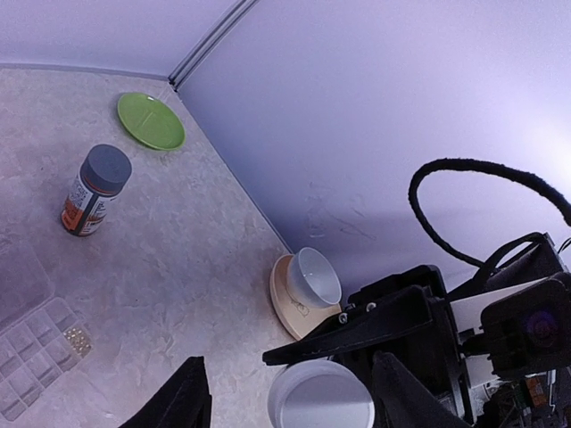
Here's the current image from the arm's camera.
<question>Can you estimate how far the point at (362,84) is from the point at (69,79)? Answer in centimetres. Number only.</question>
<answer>57.5</answer>
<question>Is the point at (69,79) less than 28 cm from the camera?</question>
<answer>No.</answer>
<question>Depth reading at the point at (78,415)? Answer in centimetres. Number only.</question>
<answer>20.5</answer>
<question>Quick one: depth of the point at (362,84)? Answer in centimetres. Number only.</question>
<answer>61.6</answer>
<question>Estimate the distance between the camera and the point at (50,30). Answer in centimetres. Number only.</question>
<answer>36.4</answer>
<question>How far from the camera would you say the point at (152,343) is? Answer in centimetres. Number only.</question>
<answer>31.8</answer>
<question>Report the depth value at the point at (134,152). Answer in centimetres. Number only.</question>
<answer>47.6</answer>
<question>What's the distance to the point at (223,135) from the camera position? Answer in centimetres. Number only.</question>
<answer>76.3</answer>
